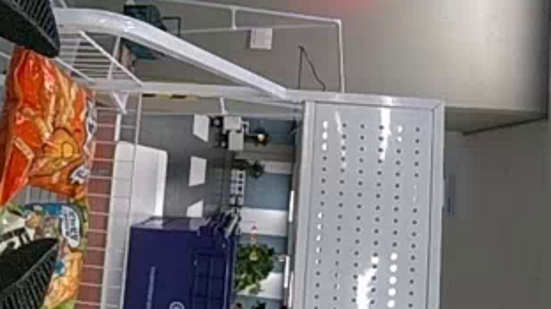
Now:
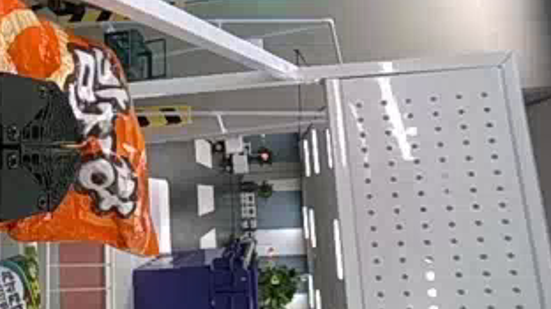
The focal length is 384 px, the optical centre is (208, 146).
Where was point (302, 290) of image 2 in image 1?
[278, 270]
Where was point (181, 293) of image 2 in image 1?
[168, 252]
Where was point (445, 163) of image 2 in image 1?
[381, 175]
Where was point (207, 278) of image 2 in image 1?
[192, 241]
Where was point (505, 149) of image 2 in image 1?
[425, 172]
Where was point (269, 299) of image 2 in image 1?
[245, 274]
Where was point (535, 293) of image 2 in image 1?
[424, 273]
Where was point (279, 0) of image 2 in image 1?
out of view
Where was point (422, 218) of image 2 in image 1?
[357, 212]
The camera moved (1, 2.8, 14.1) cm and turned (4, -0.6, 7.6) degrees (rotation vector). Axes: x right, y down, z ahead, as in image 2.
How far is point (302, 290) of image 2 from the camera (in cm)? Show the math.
Match in image 1: (278, 270)
Lens distortion: small
Without the rotation = (278, 270) rotated by (-4, 0.6, -7.6) degrees = (302, 290)
Parallax in x = 302 - 302 = 0 px, too small to triangulate
Estimated depth ~ 865.5 cm
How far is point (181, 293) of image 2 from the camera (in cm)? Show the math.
Match in image 1: (168, 252)
Lens distortion: small
Without the rotation = (168, 252) rotated by (-4, 0.6, -7.6) degrees = (188, 286)
Parallax in x = 188 - 181 = 7 px, too small to triangulate
Estimated depth ~ 102.7 cm
